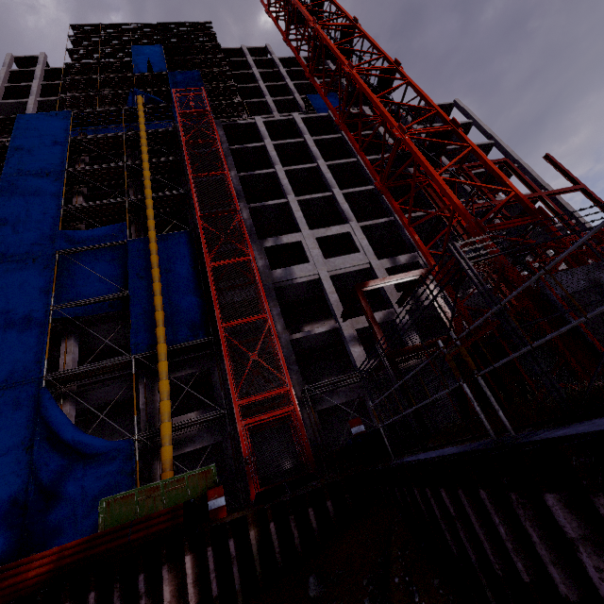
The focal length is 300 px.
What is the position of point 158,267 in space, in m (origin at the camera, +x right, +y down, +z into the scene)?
(-8.47, -2.03, 17.78)

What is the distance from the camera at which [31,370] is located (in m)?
14.7

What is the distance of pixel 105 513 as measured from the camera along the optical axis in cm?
970

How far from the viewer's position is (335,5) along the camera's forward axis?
58.1 feet

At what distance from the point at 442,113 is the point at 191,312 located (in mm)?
15108

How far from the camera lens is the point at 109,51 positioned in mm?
41062

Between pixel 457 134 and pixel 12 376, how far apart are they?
2231 centimetres

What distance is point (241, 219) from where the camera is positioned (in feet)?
63.3

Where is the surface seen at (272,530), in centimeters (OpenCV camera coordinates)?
(-72, 556, 733)

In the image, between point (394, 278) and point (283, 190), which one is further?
point (283, 190)

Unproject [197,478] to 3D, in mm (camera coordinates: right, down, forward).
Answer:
(-3761, 6347, 10891)

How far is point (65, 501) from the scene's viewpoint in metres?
12.1

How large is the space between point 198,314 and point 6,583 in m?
11.6

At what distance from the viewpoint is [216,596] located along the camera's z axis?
21.9 feet

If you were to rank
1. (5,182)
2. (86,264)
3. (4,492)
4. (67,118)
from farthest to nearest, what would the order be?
(67,118) → (5,182) → (86,264) → (4,492)

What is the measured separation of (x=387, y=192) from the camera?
12.9 metres

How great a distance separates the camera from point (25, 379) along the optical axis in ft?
47.3

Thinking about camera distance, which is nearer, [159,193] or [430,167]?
[430,167]

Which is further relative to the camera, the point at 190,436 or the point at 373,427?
the point at 373,427

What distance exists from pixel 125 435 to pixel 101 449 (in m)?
6.70

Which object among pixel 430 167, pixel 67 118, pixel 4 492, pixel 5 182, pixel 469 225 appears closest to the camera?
pixel 469 225

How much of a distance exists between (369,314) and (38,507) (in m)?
16.1

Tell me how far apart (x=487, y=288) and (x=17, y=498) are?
18.0 m
